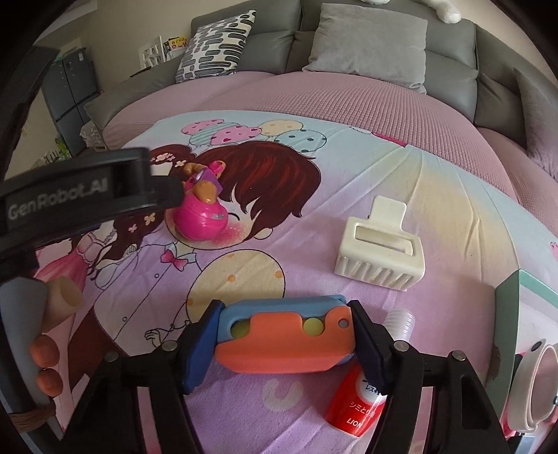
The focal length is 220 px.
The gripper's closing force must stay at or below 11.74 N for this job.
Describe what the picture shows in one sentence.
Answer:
A dark gripper is around a rounded blue and orange object on a cartoon-print sheet, with a few other small objects nearby and a grey and pink sofa behind.
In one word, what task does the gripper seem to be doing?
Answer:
Grasping
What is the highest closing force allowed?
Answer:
11.74 N
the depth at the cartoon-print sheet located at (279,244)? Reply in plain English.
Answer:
Its depth is about 14.6 centimetres.
